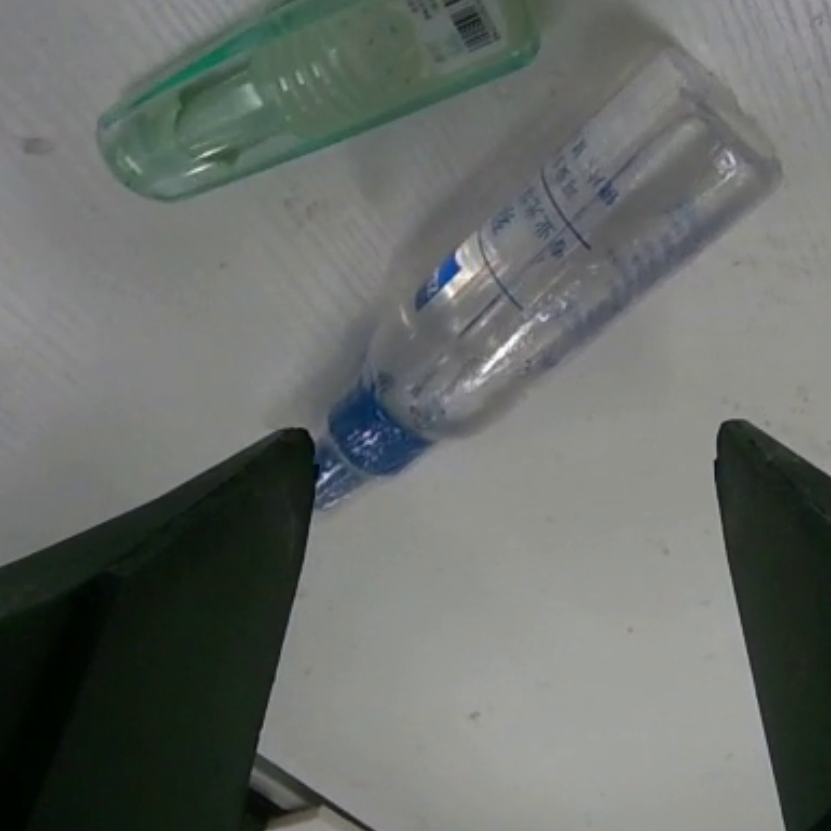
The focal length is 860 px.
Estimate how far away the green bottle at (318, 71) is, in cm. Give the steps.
Actual size ≈ 2.4 cm
Opposite edges: (283, 4), (352, 134)
Size in pixels = √((352 − 283)² + (134 − 4)²) = 147 px
Distance = focal length × actual size ÷ size in pixels = 860 × 2.4 ÷ 147 = 14.0 cm
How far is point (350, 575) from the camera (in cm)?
25.2
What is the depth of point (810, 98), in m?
0.163
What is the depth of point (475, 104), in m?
0.163
